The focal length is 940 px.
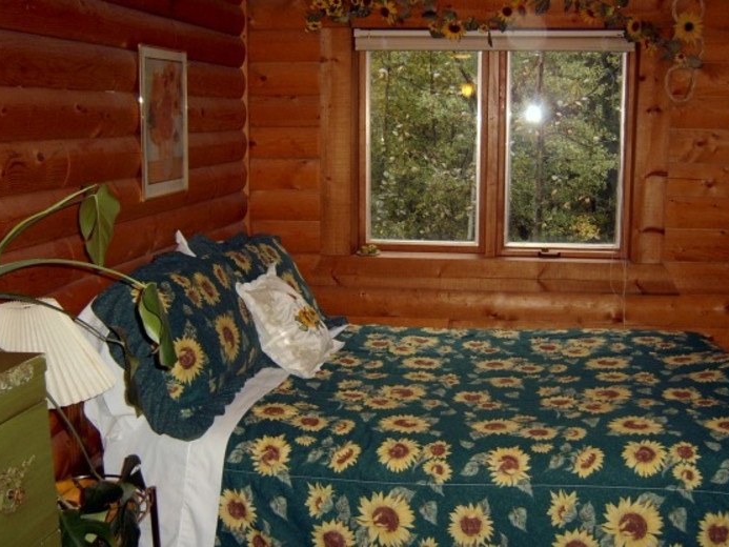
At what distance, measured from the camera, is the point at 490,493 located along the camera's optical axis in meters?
2.59

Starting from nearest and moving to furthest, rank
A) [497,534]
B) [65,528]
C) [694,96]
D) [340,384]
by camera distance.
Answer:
[65,528] → [497,534] → [340,384] → [694,96]

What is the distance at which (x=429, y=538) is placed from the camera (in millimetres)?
2608

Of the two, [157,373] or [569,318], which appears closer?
[157,373]

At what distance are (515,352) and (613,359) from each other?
1.24 feet

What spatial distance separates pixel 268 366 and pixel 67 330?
1.33 metres

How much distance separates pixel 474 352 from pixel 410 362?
0.96 ft

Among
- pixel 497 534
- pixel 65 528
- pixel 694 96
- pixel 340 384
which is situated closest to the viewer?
pixel 65 528

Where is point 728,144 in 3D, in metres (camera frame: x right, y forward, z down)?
(1.70, 4.33, -0.60)

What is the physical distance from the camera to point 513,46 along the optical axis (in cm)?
438

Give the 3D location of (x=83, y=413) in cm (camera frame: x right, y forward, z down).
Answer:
(-86, 288, 43)

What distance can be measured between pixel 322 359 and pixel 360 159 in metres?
1.51

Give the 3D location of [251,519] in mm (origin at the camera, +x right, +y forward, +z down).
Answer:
(-324, 2702, 707)

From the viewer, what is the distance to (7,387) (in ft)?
4.91

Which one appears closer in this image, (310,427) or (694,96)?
(310,427)

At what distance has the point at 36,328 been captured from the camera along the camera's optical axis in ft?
6.69

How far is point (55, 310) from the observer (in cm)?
208

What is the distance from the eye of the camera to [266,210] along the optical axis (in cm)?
467

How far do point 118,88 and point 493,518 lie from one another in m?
1.83

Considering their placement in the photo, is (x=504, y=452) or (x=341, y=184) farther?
(x=341, y=184)

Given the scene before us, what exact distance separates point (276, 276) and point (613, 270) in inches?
68.0

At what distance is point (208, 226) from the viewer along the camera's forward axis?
407 centimetres

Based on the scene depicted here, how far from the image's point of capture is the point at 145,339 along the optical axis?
277 centimetres
